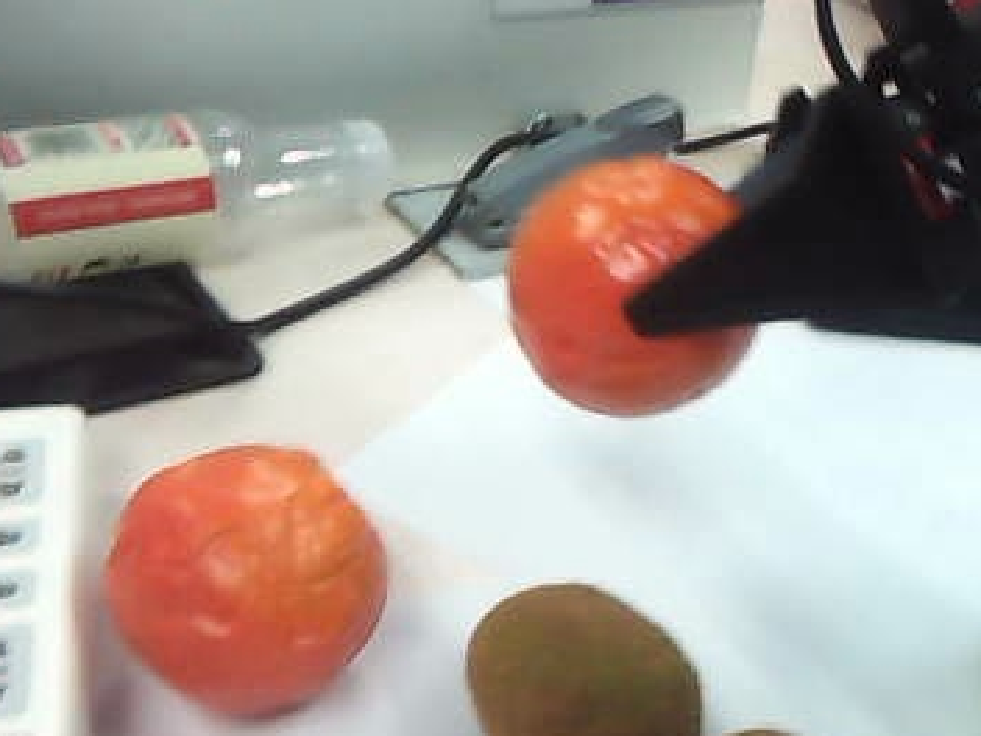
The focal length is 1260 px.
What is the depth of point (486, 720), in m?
0.35
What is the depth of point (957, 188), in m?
0.30
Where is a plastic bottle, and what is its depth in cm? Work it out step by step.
Pixel: (65, 199)
Edge pixels: (150, 116), (166, 260)
Size in pixels = sqrt((166 - 150)^2 + (260 - 116)^2) = 145 px
Real size ≈ 6.0 cm
Depth = focal length * real size / size in pixels = 1260 * 6.0 / 145 = 52.1 cm
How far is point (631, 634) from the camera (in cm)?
34.2
